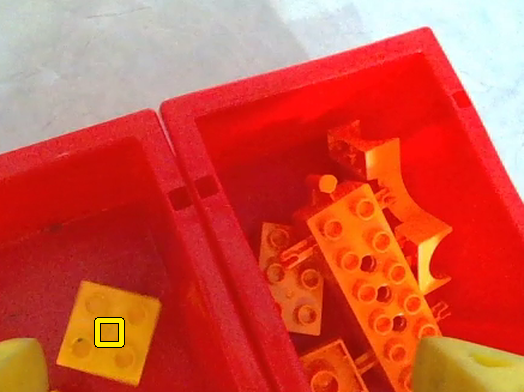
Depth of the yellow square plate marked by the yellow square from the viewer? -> I'd estimate 0.176 meters.
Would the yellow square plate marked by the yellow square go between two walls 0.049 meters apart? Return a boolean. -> true
